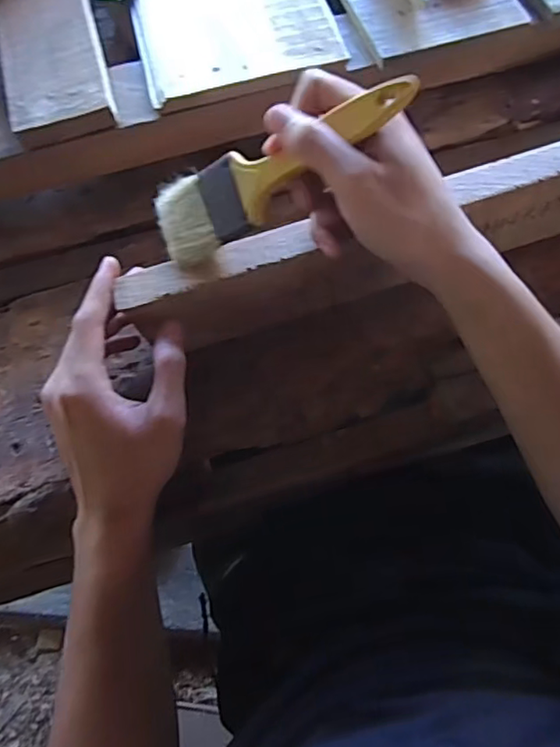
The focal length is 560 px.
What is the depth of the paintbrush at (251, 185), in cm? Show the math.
Edge pixels: (159, 228), (420, 88)
Physical size parallel to the image plane ≈ 17.1 cm
Size in the image = √((420 - 159)² + (228 - 88)²) = 296 px
Depth = focal length × physical size / size in the image = 560 × 17.1 / 296 = 32.4 cm
